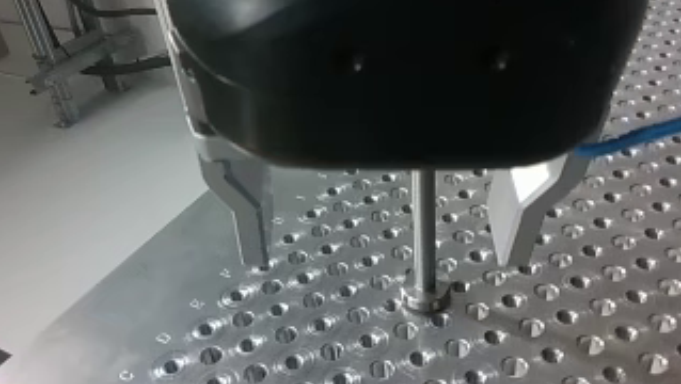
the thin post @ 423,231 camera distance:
0.230 metres.
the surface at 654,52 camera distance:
0.408 metres.
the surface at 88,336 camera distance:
0.251 metres.
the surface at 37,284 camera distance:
1.352 metres.
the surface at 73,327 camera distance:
0.256 metres.
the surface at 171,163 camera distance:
1.693 metres.
